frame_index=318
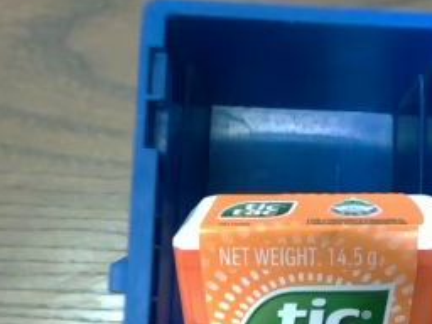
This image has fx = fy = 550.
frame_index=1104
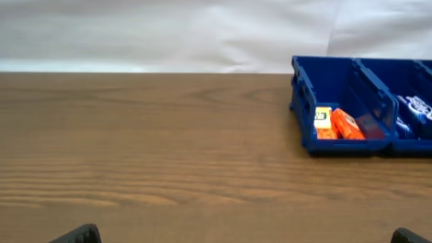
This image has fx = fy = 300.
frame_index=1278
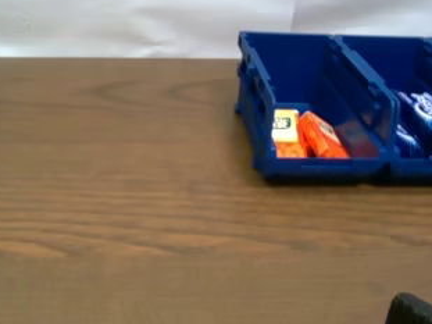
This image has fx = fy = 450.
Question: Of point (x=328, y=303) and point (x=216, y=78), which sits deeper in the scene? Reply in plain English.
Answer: Point (x=216, y=78), it's more distant.

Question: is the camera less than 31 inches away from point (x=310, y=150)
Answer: Yes

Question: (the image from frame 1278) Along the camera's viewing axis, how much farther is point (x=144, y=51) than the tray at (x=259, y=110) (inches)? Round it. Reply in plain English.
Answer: About 8 inches.

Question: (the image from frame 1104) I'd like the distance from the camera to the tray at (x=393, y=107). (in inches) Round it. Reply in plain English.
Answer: The depth is 13 inches.

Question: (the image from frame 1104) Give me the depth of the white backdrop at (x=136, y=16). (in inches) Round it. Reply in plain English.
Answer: Approximately 22 inches.

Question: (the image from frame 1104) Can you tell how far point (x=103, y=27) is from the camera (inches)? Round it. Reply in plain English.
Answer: Approximately 23 inches.

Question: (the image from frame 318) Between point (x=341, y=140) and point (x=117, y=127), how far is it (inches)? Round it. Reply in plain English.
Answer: Roughly 4 inches.

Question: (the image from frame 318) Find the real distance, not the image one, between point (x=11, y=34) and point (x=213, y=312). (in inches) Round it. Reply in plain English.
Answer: Just about 9 inches.

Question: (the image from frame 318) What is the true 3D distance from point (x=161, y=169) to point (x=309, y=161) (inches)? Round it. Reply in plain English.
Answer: 4 inches or so.

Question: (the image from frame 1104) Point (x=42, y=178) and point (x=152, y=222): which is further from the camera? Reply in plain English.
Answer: Point (x=42, y=178), by depth.

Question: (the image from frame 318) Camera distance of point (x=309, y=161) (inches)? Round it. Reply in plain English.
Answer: 9 inches.

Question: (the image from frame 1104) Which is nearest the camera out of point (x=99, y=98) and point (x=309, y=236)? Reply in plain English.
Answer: Point (x=309, y=236) sits closer.

